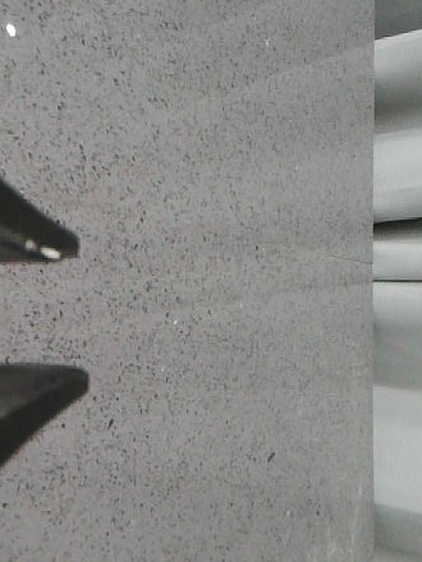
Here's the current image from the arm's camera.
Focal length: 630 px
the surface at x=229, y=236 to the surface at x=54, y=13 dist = 183 mm
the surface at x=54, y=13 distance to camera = 336 mm
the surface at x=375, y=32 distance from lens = 698 mm
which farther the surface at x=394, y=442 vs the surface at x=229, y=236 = the surface at x=394, y=442
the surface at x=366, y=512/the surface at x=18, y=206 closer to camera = the surface at x=18, y=206
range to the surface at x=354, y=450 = 597 mm
